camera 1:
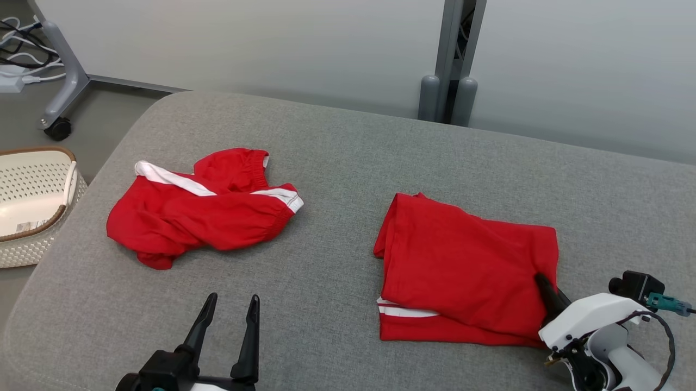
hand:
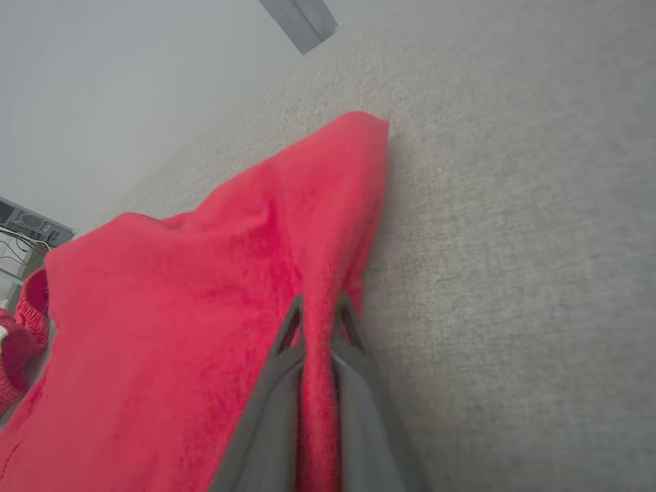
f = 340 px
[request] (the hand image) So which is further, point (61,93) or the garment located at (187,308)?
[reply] Point (61,93)
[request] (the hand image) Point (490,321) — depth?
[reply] Approx. 8.5 centimeters
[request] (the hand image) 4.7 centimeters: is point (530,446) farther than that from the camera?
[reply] Yes
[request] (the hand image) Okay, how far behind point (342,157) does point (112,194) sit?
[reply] Approx. 77.8 centimeters
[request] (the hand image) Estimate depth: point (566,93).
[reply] Approx. 10.4 centimeters
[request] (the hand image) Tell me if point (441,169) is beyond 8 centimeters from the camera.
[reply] Yes
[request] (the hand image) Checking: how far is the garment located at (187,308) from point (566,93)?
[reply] Approx. 14.8 centimeters
